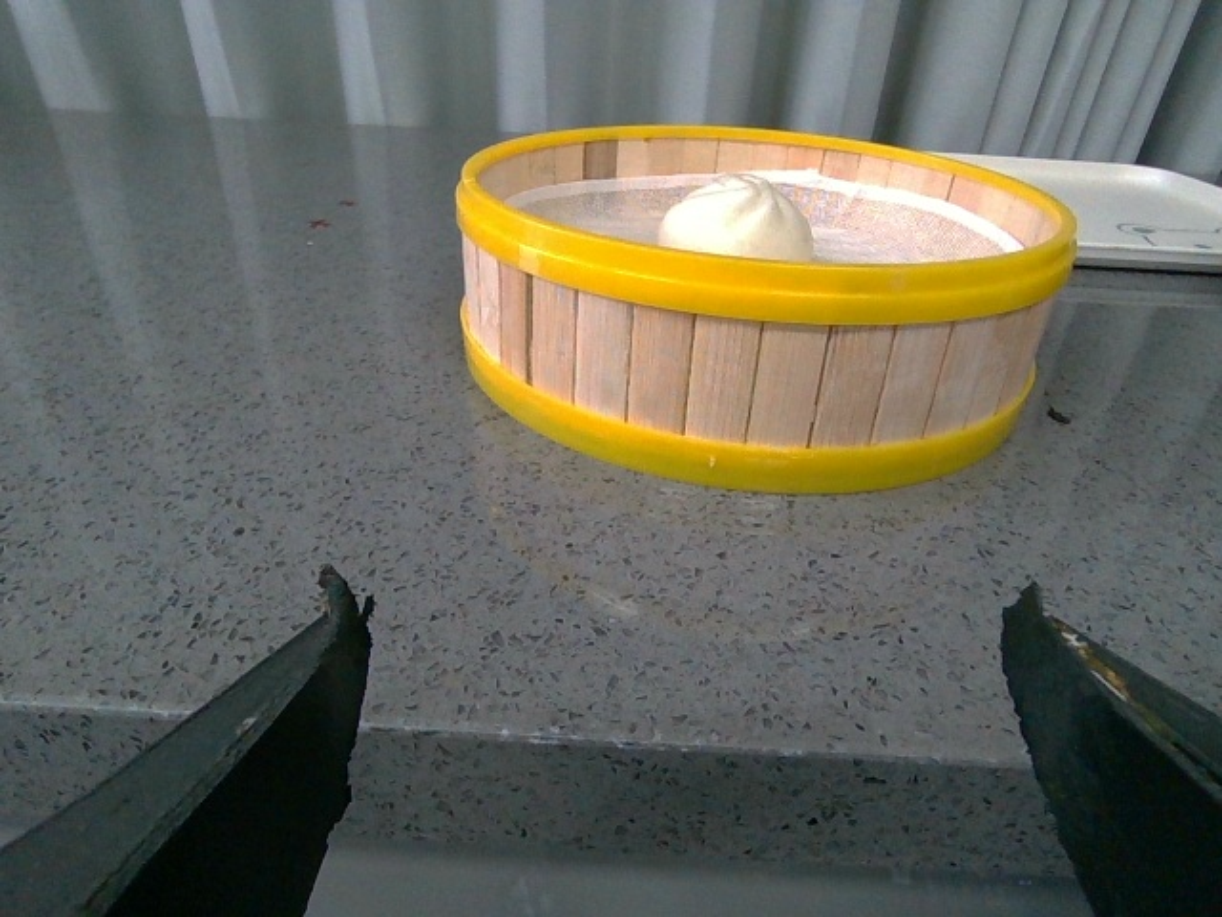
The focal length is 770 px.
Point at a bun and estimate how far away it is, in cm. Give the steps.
Pixel: (736, 214)
Edges: (673, 207), (808, 222)
Size in the image = √((808 − 673)² + (222 − 207)²) = 136 px
Real size ≈ 5.0 cm
Depth = focal length × real size / size in the image = 770 × 5.0 / 136 = 28.3 cm
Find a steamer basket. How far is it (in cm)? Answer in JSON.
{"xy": [762, 375], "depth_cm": 20.6}
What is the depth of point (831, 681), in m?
0.165
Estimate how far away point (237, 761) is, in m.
0.070
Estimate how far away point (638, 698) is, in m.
0.159
